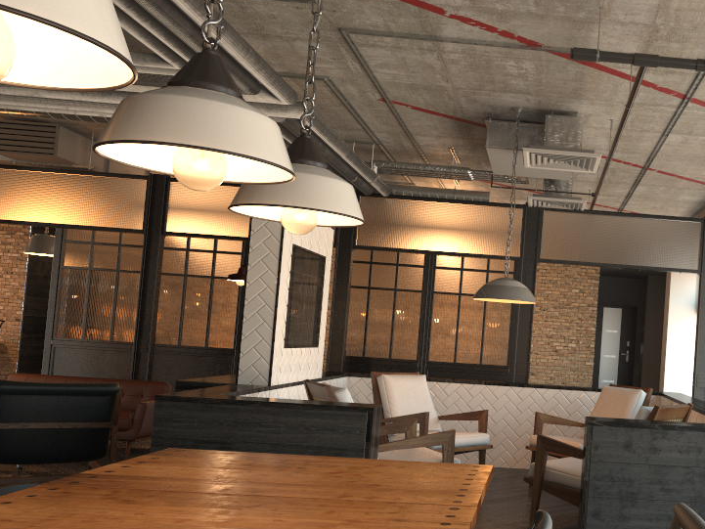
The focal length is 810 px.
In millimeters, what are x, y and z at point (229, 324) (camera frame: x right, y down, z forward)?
(-1366, 716, 10442)

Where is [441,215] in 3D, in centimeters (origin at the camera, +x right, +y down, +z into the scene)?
(94, -53, 895)

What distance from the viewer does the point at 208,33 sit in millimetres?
1832

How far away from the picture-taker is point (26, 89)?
6.48 m

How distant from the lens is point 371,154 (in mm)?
8931

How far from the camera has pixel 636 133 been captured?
6.69m

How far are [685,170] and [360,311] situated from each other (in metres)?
4.24

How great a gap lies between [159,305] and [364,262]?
2406mm

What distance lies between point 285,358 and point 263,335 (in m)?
0.32

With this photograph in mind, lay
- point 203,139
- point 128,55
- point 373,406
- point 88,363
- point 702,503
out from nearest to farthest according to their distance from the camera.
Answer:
1. point 128,55
2. point 203,139
3. point 702,503
4. point 373,406
5. point 88,363

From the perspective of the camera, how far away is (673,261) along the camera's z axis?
8343 mm

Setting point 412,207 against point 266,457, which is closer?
point 266,457

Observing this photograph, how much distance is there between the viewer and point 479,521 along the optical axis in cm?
547

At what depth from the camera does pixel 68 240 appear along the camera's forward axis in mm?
10948

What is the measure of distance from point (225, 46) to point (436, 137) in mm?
3354

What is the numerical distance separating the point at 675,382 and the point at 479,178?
537 centimetres

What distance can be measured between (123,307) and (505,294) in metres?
5.88

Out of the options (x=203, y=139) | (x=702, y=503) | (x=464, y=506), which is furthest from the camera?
(x=702, y=503)

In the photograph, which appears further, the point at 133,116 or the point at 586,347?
the point at 586,347

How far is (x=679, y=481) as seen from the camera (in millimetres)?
4252

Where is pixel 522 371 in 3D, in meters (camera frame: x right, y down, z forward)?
(1.77, 1.14, 8.59)

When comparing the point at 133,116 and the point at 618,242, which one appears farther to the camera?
the point at 618,242

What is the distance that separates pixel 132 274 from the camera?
10749 mm
